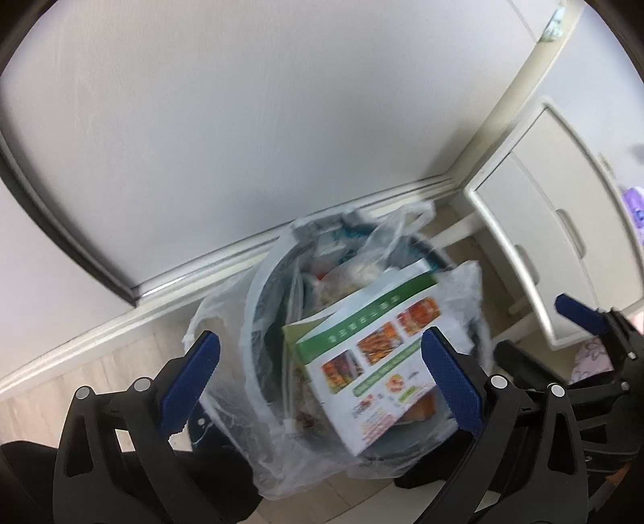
- Farther one, pixel (234, 272) or pixel (354, 283)? Answer in JSON.
- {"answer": "pixel (234, 272)"}
- Does the camera see pixel (470, 144) at a greater distance than pixel (261, 352)? Answer in JSON.
- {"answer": true}
- what is distance of pixel (146, 150) to the camera
Give it in centimeters. A rough figure will do. Answer in JSON.
- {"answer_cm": 19}
- Any idea how far pixel (261, 352) is from pixel (234, 272)? Give it in centimeters. A rough figure will do. Answer in JSON.
- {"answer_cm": 29}
- How far is pixel (470, 144) to pixel (354, 283)? Give it in centimeters. A rough figure will do. Answer in JSON.
- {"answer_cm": 68}
- What's the camera depth reading for pixel (310, 470)? Give it in centimeters. A rough figure will do. Answer in JSON.
- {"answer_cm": 16}
